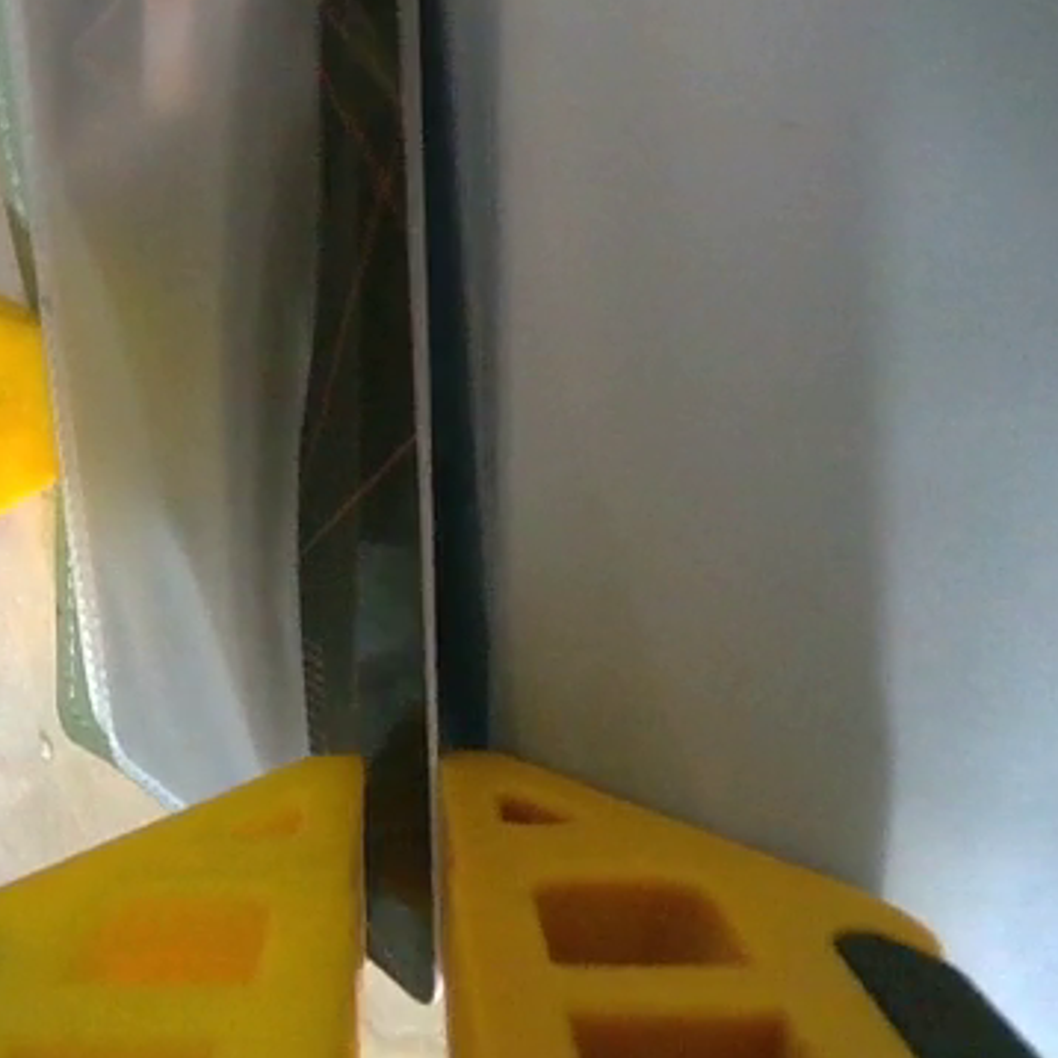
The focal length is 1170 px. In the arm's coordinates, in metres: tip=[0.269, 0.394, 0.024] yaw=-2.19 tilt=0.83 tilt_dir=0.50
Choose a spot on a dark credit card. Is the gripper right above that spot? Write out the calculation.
Dark credit card: pixel (373, 264)
Where the gripper would land: (401, 819)
Error right in the image ~ 0.002 m
Error up in the image ~ 0.045 m
Image right, in the arm's axes = (cos(yaw), sin(yaw)) = (cos(-2.19), sin(-2.19)) = (-0.580, -0.814)
Image up, in the arm's axes = (-sin(yaw), cos(yaw)) = (0.814, -0.580)
Move = error right * image right + error up * image up = 0.002 * (-0.580, -0.814) + 0.045 * (0.814, -0.580) = (0.035, -0.028) m
Target = tip + move = (0.269, 0.394) + (0.035, -0.028) = (0.304, 0.366) m
Length of the move = sqrt(0.035**2 + (-0.028)**2) = 0.045 m
Lined up (within 0.02 m)? 0.045 >= 0.02, so no
